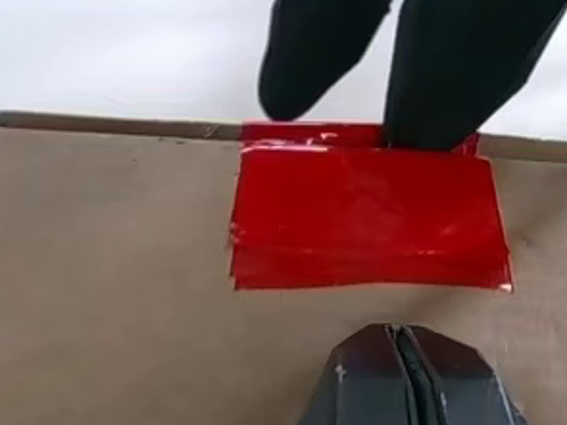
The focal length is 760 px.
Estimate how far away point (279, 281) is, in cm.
11.6
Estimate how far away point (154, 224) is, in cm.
12.1
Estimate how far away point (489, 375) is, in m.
0.083
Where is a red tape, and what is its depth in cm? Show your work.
Location: (335, 210)
Edge pixels: (235, 205), (496, 207)
Size in the image = √((496 - 235)² + (207 - 205)²) = 261 px
True size ≈ 4.4 cm
Distance = focal length · true size / size in the image = 760 · 4.4 / 261 = 12.8 cm
